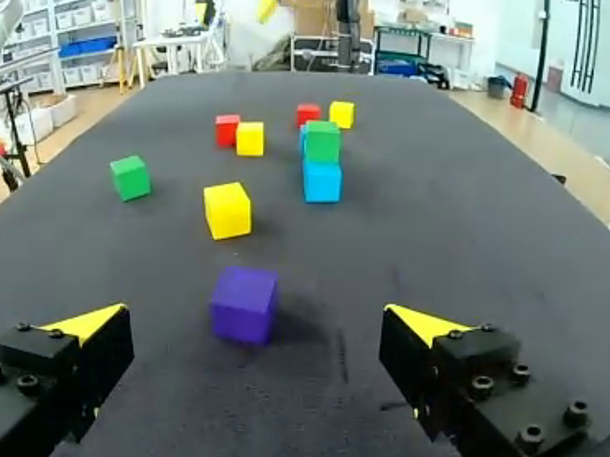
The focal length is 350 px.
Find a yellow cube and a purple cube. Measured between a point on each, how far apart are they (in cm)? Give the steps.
Yellow cube: at (227, 204), depth ≈ 25.3 cm
Purple cube: at (245, 291), depth ≈ 17.5 cm
Gap across the image ≈ 4.5 cm
Depth gap = 25.3 − 17.5 = 7.8 cm
Distance = √(gap across the image² + depth gap²) = √(4.5² + 7.8²) = 9.0 cm
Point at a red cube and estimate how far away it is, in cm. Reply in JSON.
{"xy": [227, 125], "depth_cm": 41.3}
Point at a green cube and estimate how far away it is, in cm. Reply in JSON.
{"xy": [132, 183], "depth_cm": 30.8}
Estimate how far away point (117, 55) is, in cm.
398.7
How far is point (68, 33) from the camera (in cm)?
397.4
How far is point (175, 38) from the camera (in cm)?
239.5
